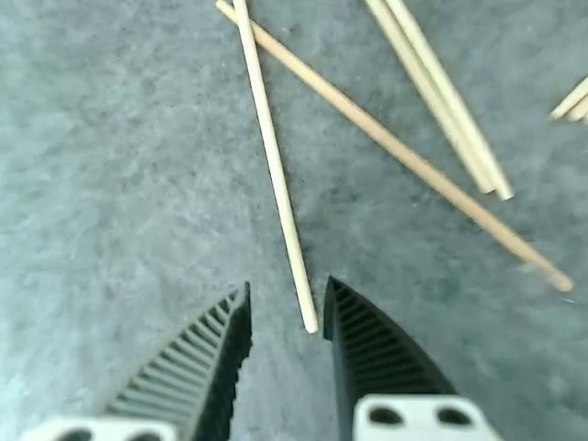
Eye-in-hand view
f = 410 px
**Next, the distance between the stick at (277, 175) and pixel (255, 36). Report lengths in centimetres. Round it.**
Somewhere around 6 cm.

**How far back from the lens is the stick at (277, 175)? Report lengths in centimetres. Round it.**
The camera is 18 cm from the stick at (277, 175).

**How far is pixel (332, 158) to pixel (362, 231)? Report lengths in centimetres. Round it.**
3 cm

